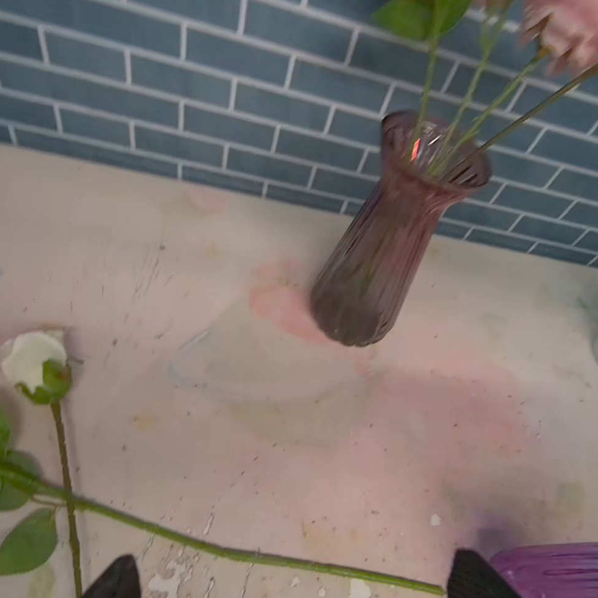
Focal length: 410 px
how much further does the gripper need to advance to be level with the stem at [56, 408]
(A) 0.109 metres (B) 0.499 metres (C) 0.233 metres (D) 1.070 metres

(C)

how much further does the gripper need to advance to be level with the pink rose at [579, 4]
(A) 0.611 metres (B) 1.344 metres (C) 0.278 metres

(C)

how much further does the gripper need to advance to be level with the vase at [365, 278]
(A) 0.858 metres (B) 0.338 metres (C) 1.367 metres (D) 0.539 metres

(B)

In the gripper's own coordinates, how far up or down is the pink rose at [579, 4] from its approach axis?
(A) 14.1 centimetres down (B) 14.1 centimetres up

(B)

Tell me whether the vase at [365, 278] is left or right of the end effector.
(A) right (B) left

(A)

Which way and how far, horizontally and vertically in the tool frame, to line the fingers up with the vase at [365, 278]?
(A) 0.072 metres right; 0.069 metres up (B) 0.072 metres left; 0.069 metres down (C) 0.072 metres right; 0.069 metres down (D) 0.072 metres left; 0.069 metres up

(C)

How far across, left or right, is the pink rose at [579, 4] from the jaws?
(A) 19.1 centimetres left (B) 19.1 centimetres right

(B)

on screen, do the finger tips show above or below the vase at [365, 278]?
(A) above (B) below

(B)

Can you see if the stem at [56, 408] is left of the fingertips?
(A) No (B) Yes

(B)

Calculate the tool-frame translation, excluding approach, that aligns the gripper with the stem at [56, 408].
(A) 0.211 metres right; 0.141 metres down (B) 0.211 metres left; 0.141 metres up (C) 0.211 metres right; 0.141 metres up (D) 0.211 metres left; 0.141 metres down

(D)

